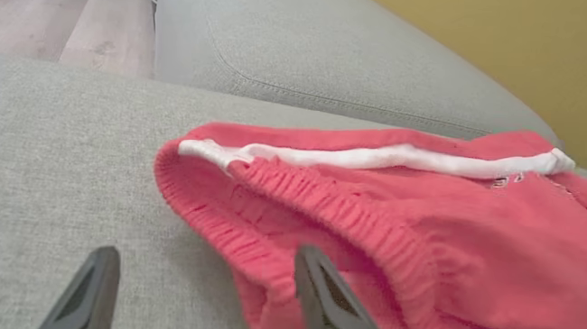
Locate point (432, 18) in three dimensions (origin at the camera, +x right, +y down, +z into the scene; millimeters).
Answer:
(319, -340, 1175)

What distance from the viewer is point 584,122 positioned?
0.774 m

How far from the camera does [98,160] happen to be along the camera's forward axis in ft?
0.645

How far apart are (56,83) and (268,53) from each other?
0.348 meters

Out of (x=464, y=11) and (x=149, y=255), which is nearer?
(x=149, y=255)

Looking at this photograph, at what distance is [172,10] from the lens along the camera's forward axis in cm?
95.4

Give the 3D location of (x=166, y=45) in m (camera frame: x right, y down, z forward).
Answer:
(-0.249, -0.235, 0.874)

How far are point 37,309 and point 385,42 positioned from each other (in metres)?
0.707

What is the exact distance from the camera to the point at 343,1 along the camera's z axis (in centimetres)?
103.2

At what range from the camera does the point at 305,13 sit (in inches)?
29.84

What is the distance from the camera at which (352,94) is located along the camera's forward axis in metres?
0.583

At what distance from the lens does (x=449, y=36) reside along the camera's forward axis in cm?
110.1

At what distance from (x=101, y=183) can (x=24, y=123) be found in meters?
0.063

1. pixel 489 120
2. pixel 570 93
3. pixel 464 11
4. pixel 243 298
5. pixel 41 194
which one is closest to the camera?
pixel 243 298

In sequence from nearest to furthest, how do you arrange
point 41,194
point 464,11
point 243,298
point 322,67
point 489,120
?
point 243,298
point 41,194
point 322,67
point 489,120
point 464,11

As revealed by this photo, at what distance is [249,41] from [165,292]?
0.502 m

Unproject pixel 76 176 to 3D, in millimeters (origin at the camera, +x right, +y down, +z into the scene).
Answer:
(-94, 4, 181)

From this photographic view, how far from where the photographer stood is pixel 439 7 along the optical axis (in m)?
1.163

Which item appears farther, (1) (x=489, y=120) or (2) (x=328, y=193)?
(1) (x=489, y=120)

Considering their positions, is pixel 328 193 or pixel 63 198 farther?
pixel 63 198

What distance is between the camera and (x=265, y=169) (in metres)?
0.148

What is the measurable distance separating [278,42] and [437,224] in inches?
19.47

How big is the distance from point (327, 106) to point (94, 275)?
0.497m
